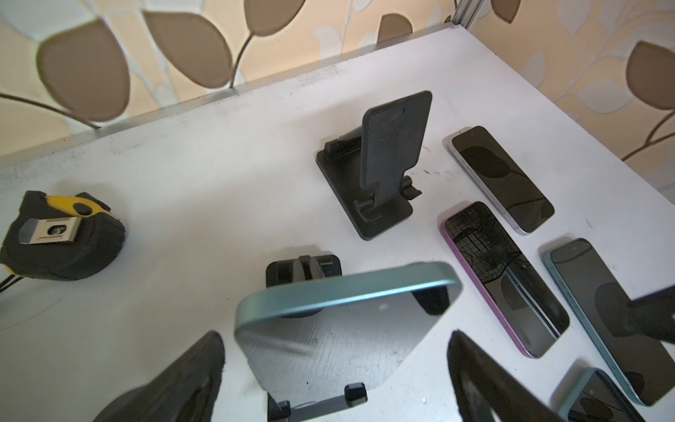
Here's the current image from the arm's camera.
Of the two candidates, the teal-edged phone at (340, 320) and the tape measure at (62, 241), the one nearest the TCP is the teal-edged phone.
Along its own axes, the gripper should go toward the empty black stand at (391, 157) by 5 centimetres right and 3 centimetres up.
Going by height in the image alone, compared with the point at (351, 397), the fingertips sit higher.
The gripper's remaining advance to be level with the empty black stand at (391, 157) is 14 centimetres.
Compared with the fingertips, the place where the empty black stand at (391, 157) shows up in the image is higher.
